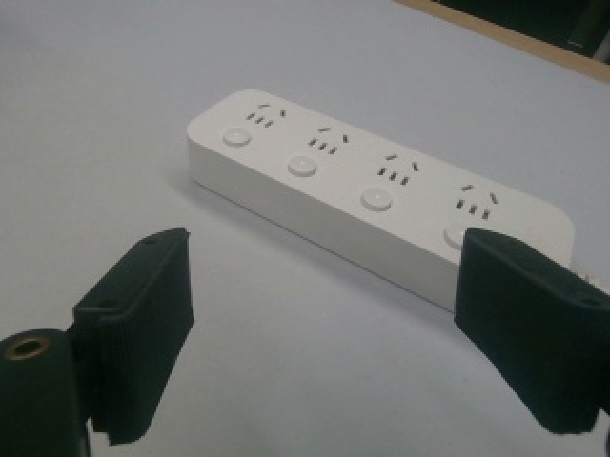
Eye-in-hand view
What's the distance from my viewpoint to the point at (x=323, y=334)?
187 millimetres

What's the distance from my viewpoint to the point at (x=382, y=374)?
178 millimetres

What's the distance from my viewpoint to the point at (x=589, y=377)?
73 millimetres

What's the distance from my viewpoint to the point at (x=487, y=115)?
333 millimetres

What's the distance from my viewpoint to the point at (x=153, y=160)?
254 millimetres

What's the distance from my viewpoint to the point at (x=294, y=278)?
206 millimetres

